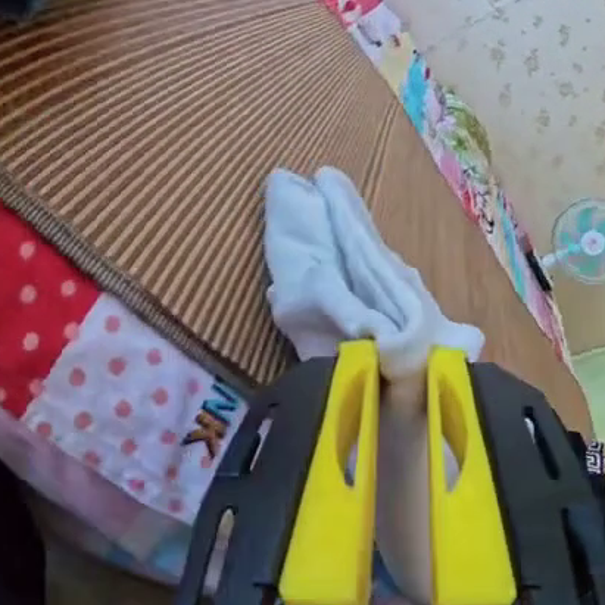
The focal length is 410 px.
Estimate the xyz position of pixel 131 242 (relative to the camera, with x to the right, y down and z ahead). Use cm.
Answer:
(-13.2, -4.7, 31.3)

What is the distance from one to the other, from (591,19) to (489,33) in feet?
1.796

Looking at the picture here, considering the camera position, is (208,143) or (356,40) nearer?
(208,143)

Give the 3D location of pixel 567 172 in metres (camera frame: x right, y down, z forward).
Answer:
(1.501, -0.819, 2.044)

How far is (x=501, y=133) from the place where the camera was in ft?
6.727

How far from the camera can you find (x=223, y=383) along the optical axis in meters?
0.334

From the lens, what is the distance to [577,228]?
1965 mm

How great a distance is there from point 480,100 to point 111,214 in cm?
224.4

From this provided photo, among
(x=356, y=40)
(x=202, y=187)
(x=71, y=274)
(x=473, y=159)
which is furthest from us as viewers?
(x=473, y=159)

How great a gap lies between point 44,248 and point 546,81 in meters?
2.389

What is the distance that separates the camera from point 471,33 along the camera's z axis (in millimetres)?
1791

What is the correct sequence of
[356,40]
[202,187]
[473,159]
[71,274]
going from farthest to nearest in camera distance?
[473,159] → [356,40] → [202,187] → [71,274]

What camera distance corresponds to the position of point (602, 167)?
6.362 ft

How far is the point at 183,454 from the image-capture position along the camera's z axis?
0.972ft

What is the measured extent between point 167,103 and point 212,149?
2.76 inches

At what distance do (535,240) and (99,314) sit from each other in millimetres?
2644

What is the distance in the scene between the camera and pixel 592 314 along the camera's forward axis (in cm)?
253.9

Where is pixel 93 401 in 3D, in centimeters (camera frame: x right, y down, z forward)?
(-14.7, 6.2, 27.0)

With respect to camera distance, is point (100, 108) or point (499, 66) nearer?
point (100, 108)

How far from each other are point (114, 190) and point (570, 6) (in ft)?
7.701

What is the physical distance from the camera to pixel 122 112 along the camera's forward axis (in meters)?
0.361

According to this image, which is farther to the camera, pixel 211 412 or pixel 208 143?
pixel 208 143

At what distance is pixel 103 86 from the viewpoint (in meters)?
0.352
